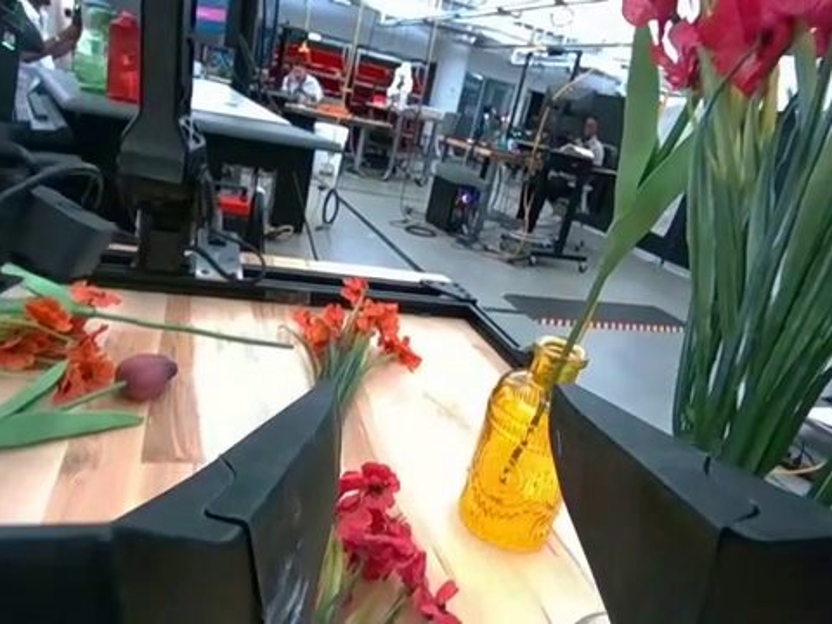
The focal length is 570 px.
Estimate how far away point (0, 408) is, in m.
0.361
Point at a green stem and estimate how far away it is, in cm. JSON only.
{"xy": [99, 314], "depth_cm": 45.3}
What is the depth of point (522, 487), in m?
0.342
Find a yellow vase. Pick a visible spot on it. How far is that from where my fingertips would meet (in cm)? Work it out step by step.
Where the fingertips would meet: pixel (451, 413), depth ≈ 10.9 cm
Yellow vase: pixel (512, 501), depth ≈ 34.5 cm
Ahead = object depth − fingertip depth = 34.5 − 10.9 = 23.6 cm
Right of the fingertips ≈ 6.0 cm
Down from the fingertips ≈ 9.4 cm
Straight-line distance = √(ahead² + right² + down²) = √(23.6² + 6.0² + 9.4²) = 26.1 cm
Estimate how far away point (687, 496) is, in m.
0.066
